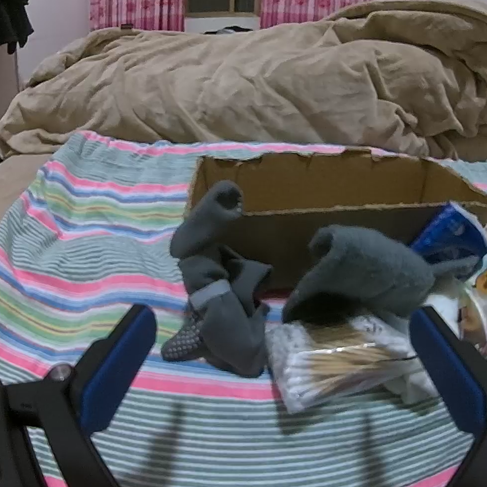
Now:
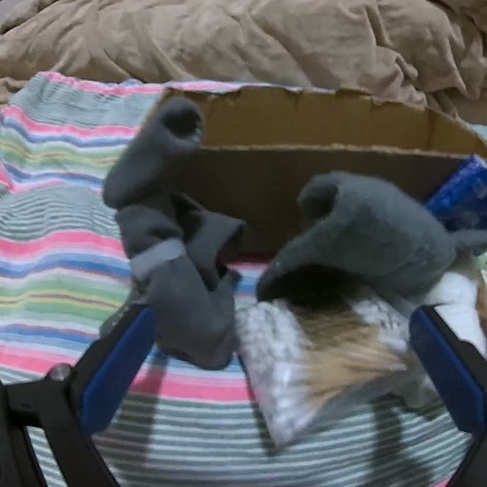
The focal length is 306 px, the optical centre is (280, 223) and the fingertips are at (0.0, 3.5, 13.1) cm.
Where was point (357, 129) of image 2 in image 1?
[360, 183]
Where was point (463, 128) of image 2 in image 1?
[452, 173]
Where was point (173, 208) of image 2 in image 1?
[220, 257]
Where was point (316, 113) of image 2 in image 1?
[325, 173]
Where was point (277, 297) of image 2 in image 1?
[296, 319]
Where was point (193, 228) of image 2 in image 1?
[235, 272]
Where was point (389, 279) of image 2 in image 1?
[380, 300]
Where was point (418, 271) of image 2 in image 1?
[402, 292]
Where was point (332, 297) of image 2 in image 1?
[336, 316]
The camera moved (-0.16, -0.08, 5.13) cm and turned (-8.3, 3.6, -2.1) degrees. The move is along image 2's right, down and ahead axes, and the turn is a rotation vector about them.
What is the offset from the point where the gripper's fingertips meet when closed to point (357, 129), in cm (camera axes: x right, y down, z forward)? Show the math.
Same point in image 1: (360, 183)
Lens distortion: too large to triangulate
Depth ≈ 25.6 cm
Right of the camera ≈ 6.8 cm
Down from the camera ≈ -8.4 cm
From the fingertips = (right, down, depth) - fingertips = (6.8, -8.4, 25.6) - (0.0, 3.5, 13.1) = (6.8, -11.9, 12.5) cm
Between the fingers? no
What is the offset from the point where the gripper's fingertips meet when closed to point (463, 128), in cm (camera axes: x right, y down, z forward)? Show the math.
Same point in image 1: (452, 173)
Lens distortion: too large to triangulate
Depth ≈ 23.1 cm
Right of the camera ≈ 16.5 cm
Down from the camera ≈ -8.7 cm
From the fingertips = (right, down, depth) - fingertips = (16.5, -8.7, 23.1) - (0.0, 3.5, 13.1) = (16.5, -12.2, 10.0) cm
Between the fingers? no
